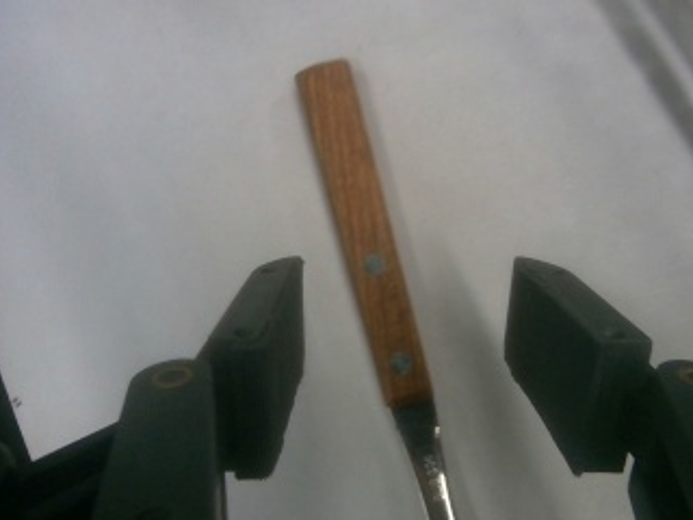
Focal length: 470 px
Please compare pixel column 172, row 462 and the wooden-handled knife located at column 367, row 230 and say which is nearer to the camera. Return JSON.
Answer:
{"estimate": "pixel column 172, row 462"}
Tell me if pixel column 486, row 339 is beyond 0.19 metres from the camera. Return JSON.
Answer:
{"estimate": false}
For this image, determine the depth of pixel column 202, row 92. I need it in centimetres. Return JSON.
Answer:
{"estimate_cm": 15.0}
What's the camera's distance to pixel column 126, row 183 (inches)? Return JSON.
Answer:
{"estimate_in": 5.9}
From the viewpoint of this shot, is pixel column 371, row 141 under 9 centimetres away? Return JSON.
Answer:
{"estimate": false}
